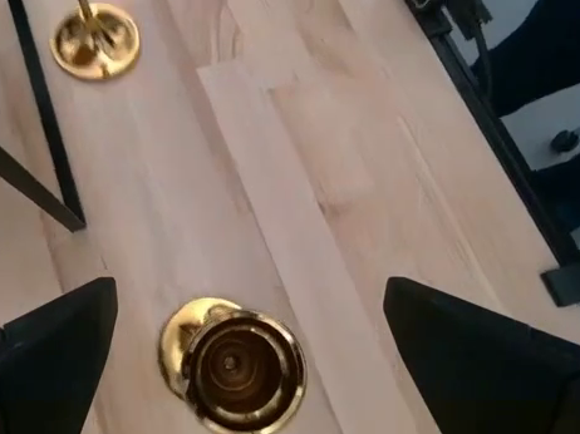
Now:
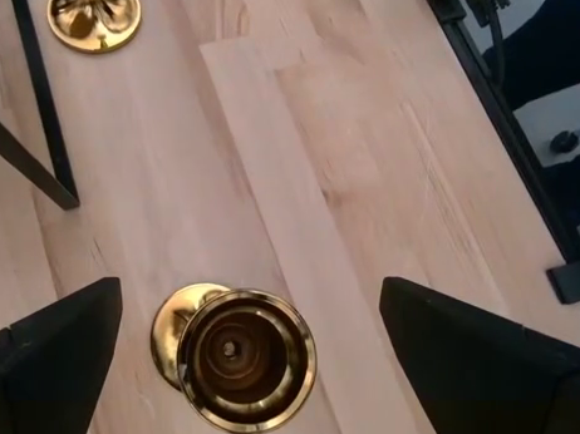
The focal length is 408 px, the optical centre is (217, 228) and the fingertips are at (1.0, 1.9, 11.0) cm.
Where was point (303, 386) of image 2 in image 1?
[295, 397]
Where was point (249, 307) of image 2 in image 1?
[245, 325]
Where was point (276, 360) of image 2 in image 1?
[272, 373]
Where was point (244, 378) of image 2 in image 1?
[243, 389]
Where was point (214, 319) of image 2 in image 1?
[214, 336]
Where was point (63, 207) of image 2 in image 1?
[70, 229]
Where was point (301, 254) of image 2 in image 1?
[301, 265]
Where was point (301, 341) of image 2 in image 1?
[292, 356]
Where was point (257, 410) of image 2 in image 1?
[253, 420]
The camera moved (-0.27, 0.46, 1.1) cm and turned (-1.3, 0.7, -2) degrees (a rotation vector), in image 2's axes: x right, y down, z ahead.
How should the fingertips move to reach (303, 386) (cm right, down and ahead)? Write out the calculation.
Same point in image 1: (295, 397)
Lens distortion: small
Without the rotation = (295, 397) rotated by (1.3, -0.7, 2) degrees = (283, 388)
Shift in x = 283 − 303 = -20 px
Pixels from centre = 283 − 217 = 66 px
Depth = (focal length × move right − pixels from centre × move ahead) ÷ shift = (408 × (-0.27) − 66 × 1.1) ÷ (-20) = (-110.16 − 72.6) ÷ (-20) = -182.76 ÷ (-20) = 9.1 cm
Right of the camera = (x − centre x) × depth ÷ focal length = (303 − 217) × 9.1 ÷ 408 = 1.9 cm
Down from the camera = (y − centre y) × depth ÷ focal length = (386 − 228) × 9.1 ÷ 408 = 3.5 cm
Offset = (right, down, depth) − fingertips = (1.9, 3.5, 9.1) − (1.0, 1.9, 11.0) = (0.9, 1.6, -1.9) cm
Between the fingers? yes
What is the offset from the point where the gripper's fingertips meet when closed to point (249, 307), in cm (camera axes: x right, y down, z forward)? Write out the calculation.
Same point in image 1: (245, 325)
Lens distortion: small
Without the rotation = (245, 325) rotated by (1.3, -0.7, 2) degrees = (237, 316)
Shift in x = 237 − 249 = -12 px
Pixels from centre = 237 − 217 = 20 px
Depth = (focal length × move right − pixels from centre × move ahead) ÷ shift = (408 × (-0.27) − 20 × 1.1) ÷ (-12) = (-110.16 − 22) ÷ (-12) = -132.16 ÷ (-12) = 11.0 cm
Right of the camera = (x − centre x) × depth ÷ focal length = (249 − 217) × 11.0 ÷ 408 = 0.9 cm
Down from the camera = (y − centre y) × depth ÷ focal length = (307 − 228) × 11.0 ÷ 408 = 2.1 cm
Offset = (right, down, depth) − fingertips = (0.9, 2.1, 11.0) − (1.0, 1.9, 11.0) = (-0.1, 0.2, 0.0) cm
Between the fingers? yes
